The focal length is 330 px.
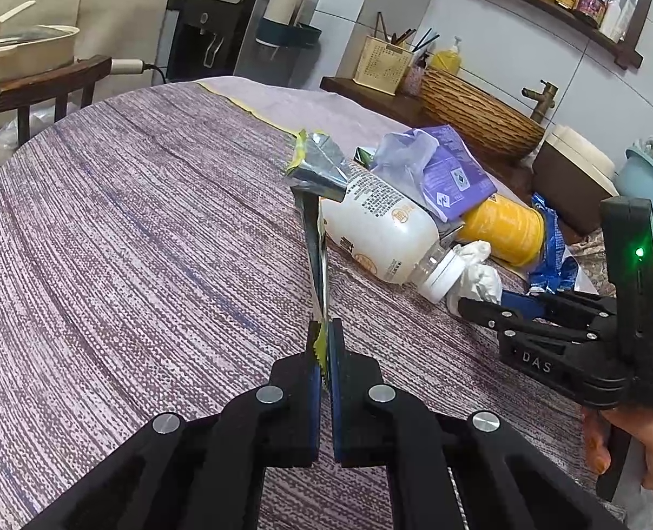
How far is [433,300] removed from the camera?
21.9 cm

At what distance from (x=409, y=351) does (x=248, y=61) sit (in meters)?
0.838

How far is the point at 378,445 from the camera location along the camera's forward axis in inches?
2.54

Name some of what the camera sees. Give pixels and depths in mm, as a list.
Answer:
- yellow snack bag (316, 218): 122 mm
- wicker basket (475, 120): 663 mm
- purple striped cloth (118, 250): 183 mm

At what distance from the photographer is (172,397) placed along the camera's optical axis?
0.138m

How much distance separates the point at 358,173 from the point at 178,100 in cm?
29.2

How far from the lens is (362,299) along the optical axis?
0.229 m

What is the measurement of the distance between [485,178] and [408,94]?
2.643 feet

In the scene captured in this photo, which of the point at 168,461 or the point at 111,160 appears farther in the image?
the point at 111,160

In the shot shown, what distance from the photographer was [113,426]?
11.5 centimetres

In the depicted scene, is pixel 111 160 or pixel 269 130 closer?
pixel 111 160

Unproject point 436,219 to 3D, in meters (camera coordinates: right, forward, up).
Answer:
(0.081, 0.234, 0.033)

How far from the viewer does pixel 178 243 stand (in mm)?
207

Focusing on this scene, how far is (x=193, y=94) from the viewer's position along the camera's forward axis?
0.387m

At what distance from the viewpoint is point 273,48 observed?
727 mm

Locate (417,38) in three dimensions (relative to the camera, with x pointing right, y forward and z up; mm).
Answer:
(335, 968, 815)

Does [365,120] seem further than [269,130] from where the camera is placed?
Yes

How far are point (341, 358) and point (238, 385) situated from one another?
0.276ft
